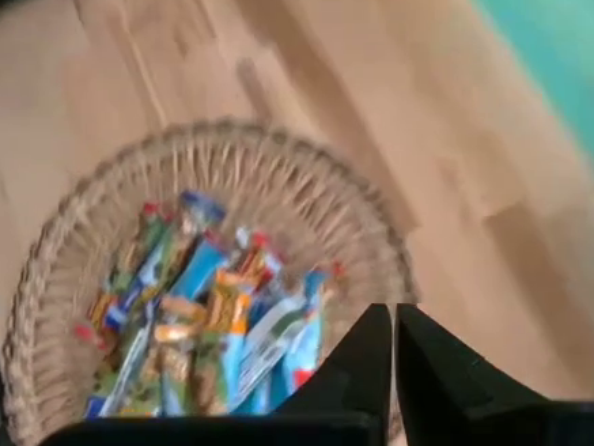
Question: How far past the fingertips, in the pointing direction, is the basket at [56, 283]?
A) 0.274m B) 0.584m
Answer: A) 0.274m

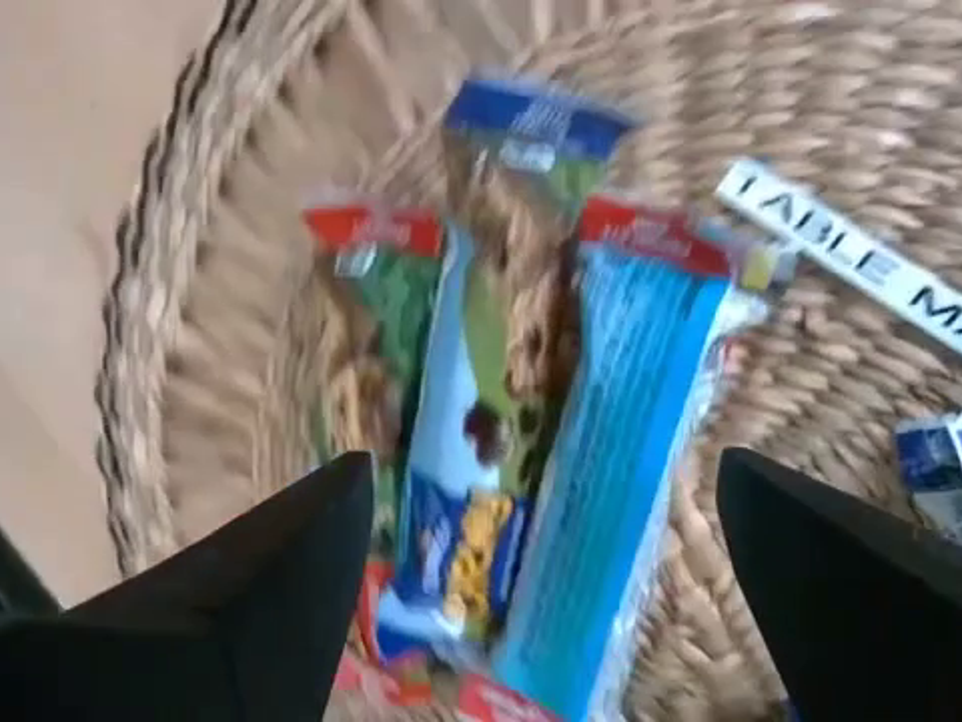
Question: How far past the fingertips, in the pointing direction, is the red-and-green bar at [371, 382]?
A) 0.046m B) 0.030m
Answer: A) 0.046m

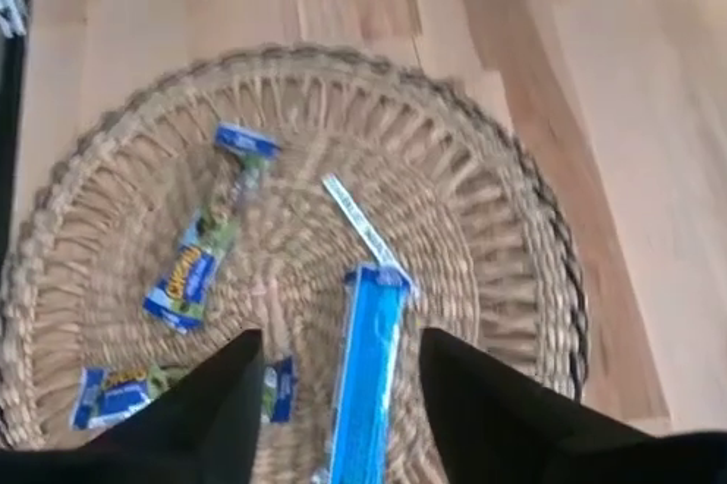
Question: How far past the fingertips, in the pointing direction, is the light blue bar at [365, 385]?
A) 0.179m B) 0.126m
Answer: B) 0.126m

